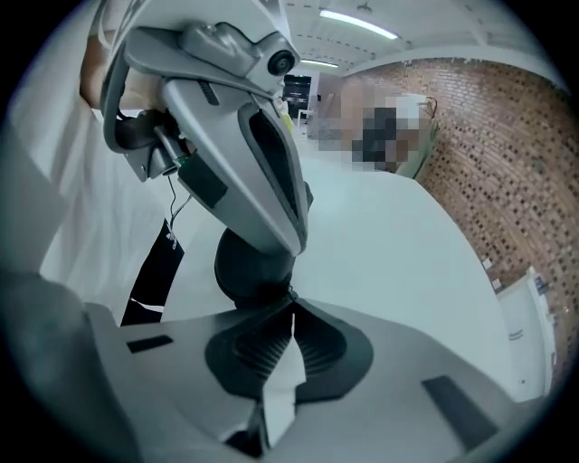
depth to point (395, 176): 361 mm
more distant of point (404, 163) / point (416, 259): point (404, 163)
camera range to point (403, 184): 334 mm
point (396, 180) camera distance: 344 mm
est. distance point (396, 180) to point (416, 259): 288 mm
